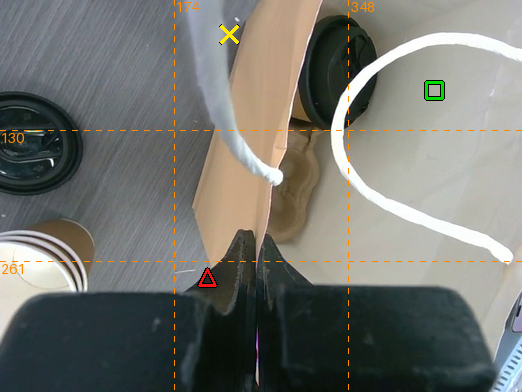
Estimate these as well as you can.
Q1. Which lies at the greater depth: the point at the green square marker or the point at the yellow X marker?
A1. The point at the yellow X marker

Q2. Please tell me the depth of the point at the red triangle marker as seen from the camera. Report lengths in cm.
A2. 9.1 centimetres

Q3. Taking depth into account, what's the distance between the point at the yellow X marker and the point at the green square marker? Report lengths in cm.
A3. 21.8 centimetres

